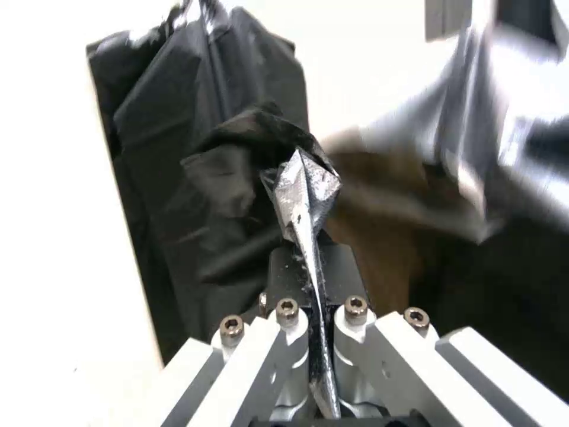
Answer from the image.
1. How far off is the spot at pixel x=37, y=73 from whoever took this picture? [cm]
30.9 cm
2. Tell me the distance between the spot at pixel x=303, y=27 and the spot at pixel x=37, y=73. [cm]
37.1 cm
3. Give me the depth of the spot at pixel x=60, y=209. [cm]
33.6 cm
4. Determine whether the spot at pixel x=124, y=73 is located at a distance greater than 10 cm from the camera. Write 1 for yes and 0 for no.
1
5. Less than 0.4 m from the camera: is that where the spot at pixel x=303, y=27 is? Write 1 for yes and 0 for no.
0
